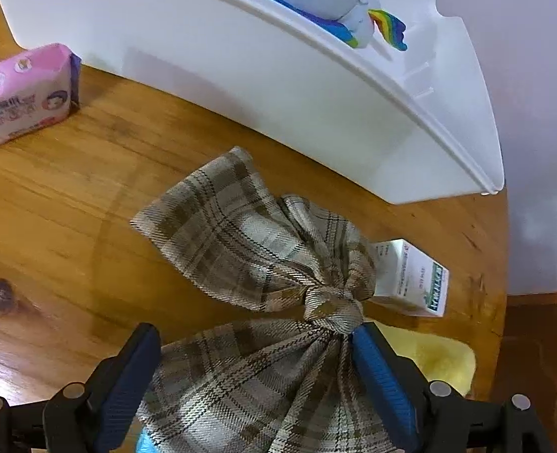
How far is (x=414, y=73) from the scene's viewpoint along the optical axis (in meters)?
0.241

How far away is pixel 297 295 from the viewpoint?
0.112 metres

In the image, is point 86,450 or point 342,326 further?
point 342,326

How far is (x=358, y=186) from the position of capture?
7.05 inches

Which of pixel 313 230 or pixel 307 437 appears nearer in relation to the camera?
pixel 307 437

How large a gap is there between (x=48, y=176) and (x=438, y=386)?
0.507 feet

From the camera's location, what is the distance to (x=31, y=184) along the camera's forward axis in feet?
0.311

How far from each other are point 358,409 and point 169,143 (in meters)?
0.128

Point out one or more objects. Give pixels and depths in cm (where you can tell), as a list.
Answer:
- white bin (202, 42)
- yellow plush (438, 358)
- round wooden table (3, 237): 8.6 cm
- brown plaid cloth bow (253, 252): 11.6 cm

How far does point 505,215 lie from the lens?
31.3 centimetres

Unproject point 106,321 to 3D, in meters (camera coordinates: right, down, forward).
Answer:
(-0.067, 0.036, 0.102)

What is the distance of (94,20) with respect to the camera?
8.0cm

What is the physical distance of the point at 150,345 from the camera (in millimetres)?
85

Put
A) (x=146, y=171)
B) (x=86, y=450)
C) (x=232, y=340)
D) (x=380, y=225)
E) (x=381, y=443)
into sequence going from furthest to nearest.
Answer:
(x=380, y=225), (x=146, y=171), (x=232, y=340), (x=381, y=443), (x=86, y=450)

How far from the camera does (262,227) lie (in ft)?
0.390

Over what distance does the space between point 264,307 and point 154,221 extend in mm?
50

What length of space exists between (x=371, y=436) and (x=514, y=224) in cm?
86.0

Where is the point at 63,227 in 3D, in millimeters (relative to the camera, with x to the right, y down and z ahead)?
(-84, -1, 99)
